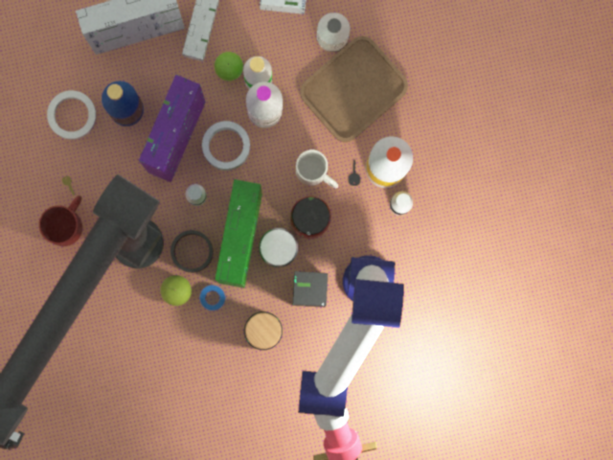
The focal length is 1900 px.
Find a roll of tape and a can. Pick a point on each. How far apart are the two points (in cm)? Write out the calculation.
Roll of tape: pixel (206, 291), depth ≈ 411.3 cm
Can: pixel (278, 247), depth ≈ 410.5 cm
Gap across the image ≈ 18.3 cm
Depth gap = 411.3 - 410.5 = 0.8 cm
Straight-line distance = √(gap across the image² + depth gap²) = √(18.3² + 0.8²) = 18.3 cm
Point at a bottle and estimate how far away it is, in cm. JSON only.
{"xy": [195, 195], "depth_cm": 405.1}
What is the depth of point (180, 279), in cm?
408.1
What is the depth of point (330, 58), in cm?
414.8
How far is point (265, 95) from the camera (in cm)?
385.6
